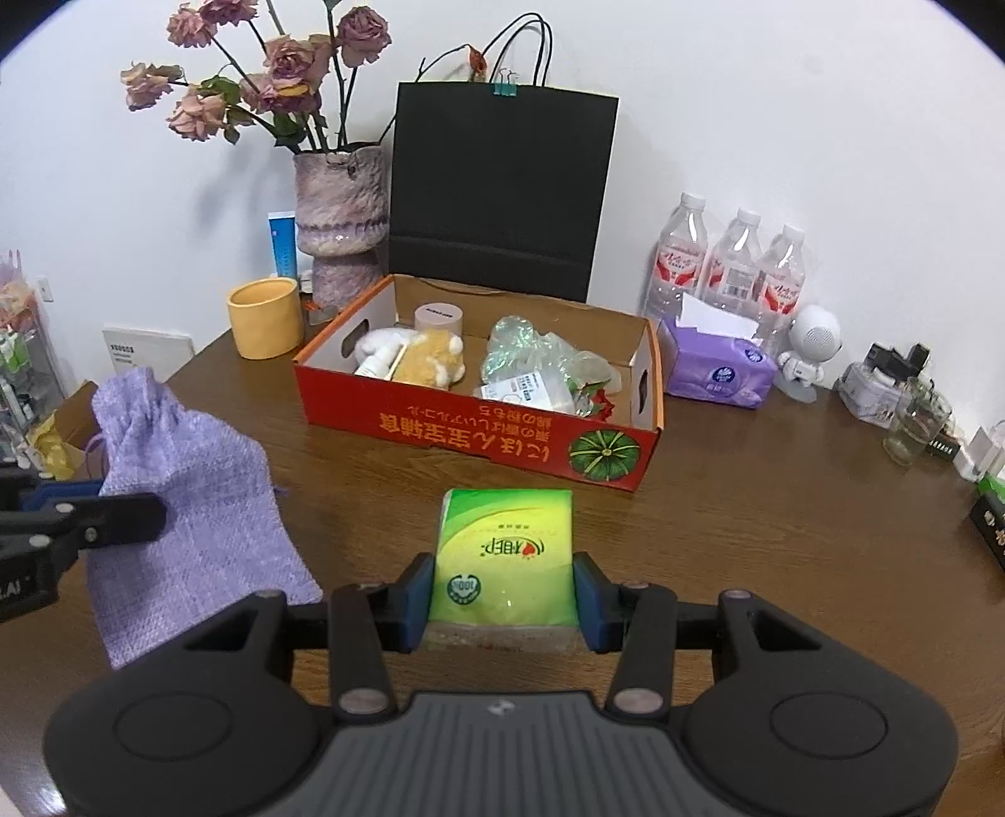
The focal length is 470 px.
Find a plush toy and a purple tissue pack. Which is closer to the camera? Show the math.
Plush toy: pixel (434, 356), depth ≈ 44.4 cm
Purple tissue pack: pixel (706, 367), depth ≈ 49.0 cm
Comparison: 44.4 < 49.0
Answer: plush toy
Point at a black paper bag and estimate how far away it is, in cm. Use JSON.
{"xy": [497, 183], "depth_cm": 45.4}
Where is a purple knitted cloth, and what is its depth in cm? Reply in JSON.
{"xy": [225, 545], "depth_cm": 15.7}
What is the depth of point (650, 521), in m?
0.376
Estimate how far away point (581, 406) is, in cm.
42.9
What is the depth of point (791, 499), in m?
0.409
